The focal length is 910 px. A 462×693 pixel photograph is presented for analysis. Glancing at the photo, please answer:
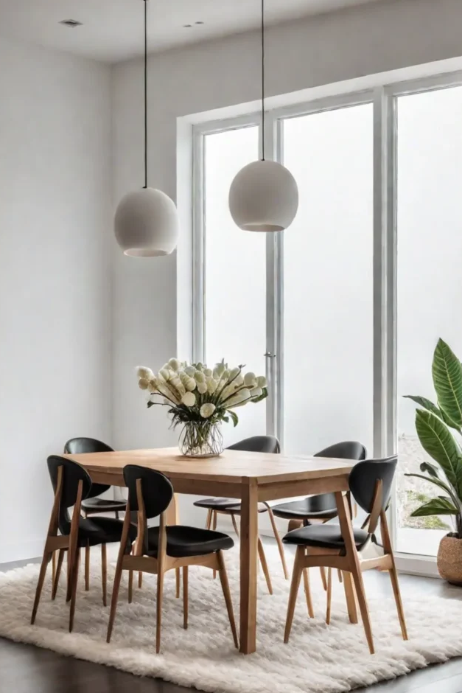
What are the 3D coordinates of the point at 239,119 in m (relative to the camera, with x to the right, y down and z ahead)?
(0.06, -1.63, 6.54)

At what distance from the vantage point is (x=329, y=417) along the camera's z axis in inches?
236

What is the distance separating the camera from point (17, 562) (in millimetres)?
5863

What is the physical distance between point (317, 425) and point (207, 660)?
9.04ft

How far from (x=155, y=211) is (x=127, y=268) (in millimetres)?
2324

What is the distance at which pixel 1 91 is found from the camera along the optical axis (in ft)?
19.8

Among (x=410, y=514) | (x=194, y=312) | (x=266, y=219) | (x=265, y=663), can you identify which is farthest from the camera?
(x=194, y=312)

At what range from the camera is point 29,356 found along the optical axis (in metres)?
6.15

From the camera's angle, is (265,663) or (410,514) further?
(410,514)

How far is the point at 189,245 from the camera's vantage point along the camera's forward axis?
22.0ft

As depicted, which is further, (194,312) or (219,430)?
(194,312)

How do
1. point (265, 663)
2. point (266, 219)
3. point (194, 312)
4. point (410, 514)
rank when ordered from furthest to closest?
point (194, 312) → point (410, 514) → point (266, 219) → point (265, 663)

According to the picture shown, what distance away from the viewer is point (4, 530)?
5.93 m

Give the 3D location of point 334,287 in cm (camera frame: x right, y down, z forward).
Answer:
(68, -39, 599)

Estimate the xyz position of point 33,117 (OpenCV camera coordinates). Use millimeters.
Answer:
(-1357, -1572, 6249)

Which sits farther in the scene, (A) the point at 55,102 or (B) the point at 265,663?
(A) the point at 55,102

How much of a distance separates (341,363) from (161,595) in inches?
104

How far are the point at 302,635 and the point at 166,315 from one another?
10.5 ft

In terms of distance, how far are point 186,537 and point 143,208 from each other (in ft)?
5.41

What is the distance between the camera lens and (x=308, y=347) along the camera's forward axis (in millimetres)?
6122

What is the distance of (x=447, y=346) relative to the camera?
198 inches

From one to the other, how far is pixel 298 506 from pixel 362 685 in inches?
66.5

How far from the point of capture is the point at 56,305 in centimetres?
638
